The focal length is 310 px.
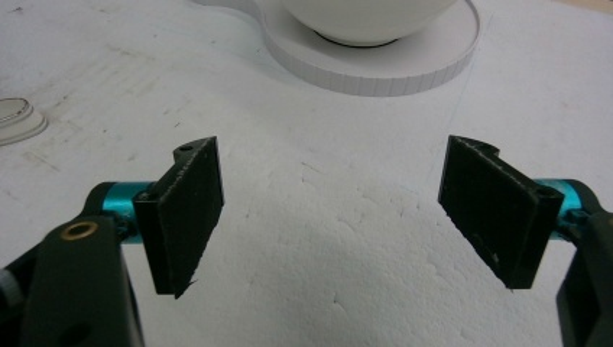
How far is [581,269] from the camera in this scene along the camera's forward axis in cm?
6.7

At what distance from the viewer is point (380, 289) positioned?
0.136m

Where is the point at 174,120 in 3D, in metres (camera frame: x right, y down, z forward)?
(-0.082, -0.033, 0.195)

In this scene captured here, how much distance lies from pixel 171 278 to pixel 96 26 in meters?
0.273

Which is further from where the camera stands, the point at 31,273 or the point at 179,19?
the point at 179,19

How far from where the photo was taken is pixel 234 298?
135 mm

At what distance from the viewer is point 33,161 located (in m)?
0.179

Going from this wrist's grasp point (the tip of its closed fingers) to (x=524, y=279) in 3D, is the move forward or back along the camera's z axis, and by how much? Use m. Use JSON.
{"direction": "back", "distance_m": 0.032}

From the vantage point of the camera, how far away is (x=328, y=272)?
14.0 cm

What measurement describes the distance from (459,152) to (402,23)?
0.366 feet

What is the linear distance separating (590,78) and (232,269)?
264mm

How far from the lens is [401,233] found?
151mm

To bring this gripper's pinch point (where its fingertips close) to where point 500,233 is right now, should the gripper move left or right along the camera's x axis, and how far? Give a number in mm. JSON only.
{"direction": "right", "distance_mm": 43}

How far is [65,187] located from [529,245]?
20.7 cm

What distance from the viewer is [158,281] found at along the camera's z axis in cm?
7.6

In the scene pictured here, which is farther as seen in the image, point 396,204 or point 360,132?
point 360,132

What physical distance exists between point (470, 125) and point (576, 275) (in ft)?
0.454

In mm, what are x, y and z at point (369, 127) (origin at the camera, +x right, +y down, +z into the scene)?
(39, -28, 190)

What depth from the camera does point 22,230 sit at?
154mm

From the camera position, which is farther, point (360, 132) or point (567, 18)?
point (567, 18)

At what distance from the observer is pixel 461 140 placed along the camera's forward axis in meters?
0.100

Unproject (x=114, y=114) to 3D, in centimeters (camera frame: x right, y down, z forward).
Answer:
(-12.1, -3.8, 19.9)

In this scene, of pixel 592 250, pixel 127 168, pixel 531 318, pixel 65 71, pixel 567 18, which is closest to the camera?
pixel 592 250

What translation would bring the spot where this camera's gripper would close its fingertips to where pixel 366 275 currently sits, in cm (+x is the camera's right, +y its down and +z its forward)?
(1.8, 3.7, 2.7)

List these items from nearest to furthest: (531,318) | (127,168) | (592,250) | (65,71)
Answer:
(592,250), (531,318), (127,168), (65,71)

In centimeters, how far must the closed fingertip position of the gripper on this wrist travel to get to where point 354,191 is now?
5.5

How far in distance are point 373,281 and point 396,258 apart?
16 millimetres
